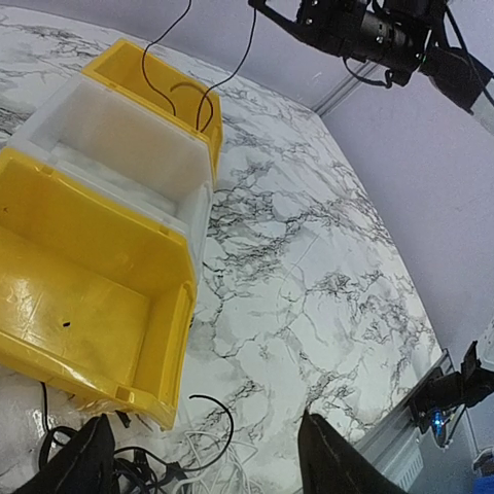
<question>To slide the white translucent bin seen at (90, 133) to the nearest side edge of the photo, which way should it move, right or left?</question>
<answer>left</answer>
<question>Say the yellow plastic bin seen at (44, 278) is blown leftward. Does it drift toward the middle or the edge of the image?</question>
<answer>the edge</answer>
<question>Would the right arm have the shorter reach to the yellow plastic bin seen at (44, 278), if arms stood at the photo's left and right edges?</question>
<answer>no</answer>
